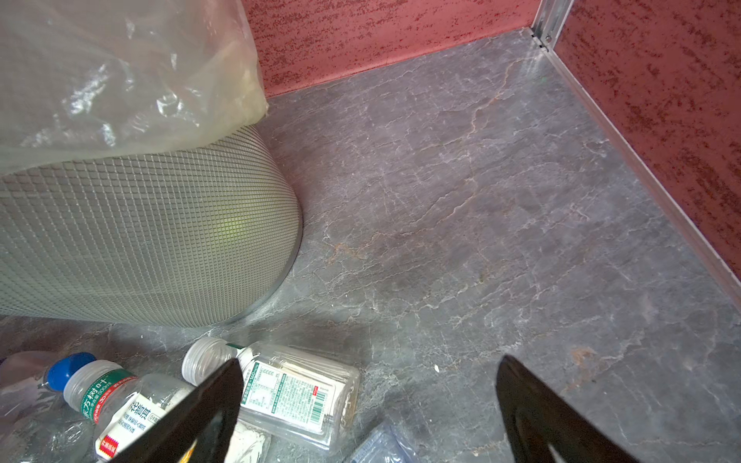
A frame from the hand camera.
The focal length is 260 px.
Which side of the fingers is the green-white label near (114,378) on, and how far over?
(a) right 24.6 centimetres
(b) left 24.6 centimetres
b

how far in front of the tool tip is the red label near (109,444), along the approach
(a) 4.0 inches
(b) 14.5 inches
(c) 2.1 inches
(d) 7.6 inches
c

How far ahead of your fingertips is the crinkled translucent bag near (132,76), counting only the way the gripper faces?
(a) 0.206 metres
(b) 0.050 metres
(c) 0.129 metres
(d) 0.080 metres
b

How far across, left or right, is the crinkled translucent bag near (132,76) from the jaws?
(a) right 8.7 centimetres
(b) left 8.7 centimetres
b

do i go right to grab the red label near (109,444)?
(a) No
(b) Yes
a

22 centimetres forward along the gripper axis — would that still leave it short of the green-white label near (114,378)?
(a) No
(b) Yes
a

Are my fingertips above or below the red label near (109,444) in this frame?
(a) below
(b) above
b

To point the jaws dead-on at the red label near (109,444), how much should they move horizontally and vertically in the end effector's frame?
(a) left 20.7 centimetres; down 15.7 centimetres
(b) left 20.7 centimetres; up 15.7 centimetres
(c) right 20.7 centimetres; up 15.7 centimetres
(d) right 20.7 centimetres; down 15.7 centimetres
a

